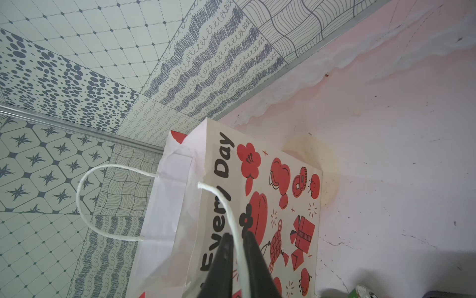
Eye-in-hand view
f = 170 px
Say whether the bag at column 268, row 184 is left of the gripper.
A: Yes
B: No
=> B
how much further forward from the jaw tips to the bag at column 268, row 184
A: 10.8 centimeters
B: 19.2 centimeters
=> A
